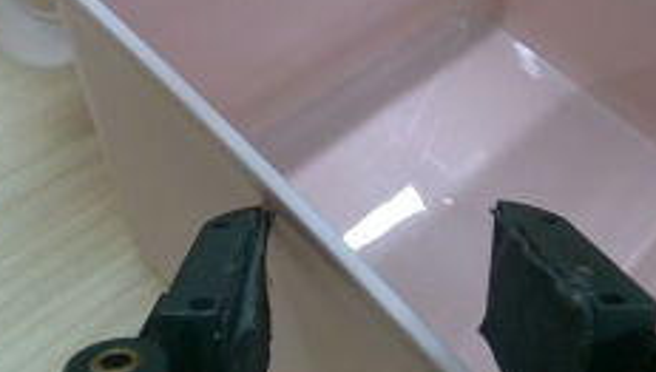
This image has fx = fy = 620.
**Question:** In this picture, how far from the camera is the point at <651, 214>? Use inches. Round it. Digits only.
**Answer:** 10

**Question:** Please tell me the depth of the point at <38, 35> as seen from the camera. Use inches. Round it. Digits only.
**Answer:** 10

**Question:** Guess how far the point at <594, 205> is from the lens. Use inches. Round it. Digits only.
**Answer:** 10

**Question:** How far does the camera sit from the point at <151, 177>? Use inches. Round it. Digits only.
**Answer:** 6

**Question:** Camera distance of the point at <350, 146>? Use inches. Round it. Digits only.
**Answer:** 10

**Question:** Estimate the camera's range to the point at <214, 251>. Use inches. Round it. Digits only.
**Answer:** 3

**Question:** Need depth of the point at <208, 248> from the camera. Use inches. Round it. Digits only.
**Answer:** 3

